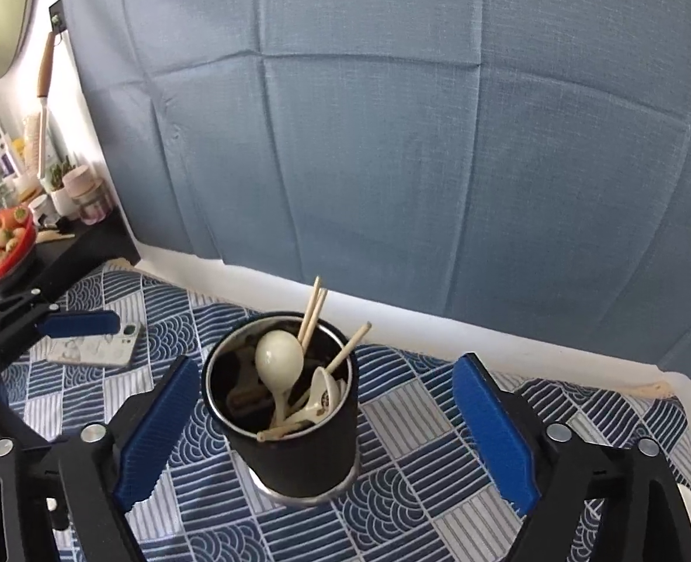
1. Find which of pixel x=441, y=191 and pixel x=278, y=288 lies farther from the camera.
pixel x=278, y=288
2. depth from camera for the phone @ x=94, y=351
40.4 cm
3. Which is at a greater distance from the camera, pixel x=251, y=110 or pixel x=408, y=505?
pixel x=251, y=110
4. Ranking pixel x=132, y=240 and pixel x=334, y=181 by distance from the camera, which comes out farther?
pixel x=132, y=240
